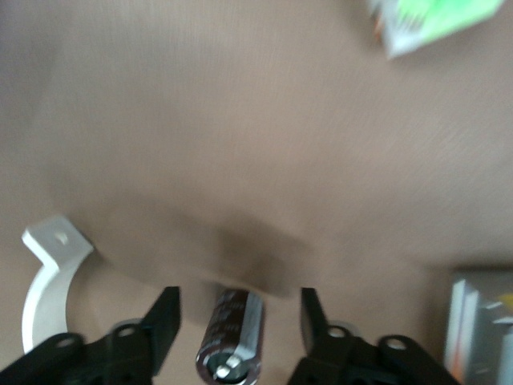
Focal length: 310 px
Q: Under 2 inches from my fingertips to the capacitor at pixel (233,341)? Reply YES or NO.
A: YES
